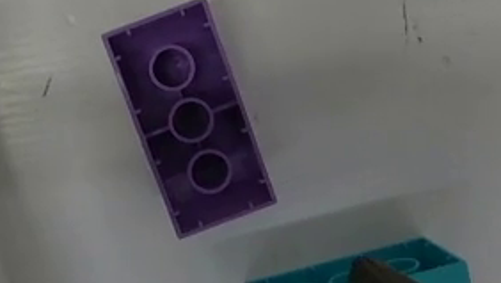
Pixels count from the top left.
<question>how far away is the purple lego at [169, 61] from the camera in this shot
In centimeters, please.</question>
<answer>Roughly 20.1 centimeters.</answer>
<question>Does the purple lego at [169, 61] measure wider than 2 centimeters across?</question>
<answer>Yes</answer>
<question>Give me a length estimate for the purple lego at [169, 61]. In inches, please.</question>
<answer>I'd put the purple lego at [169, 61] at 2.4 inches.</answer>
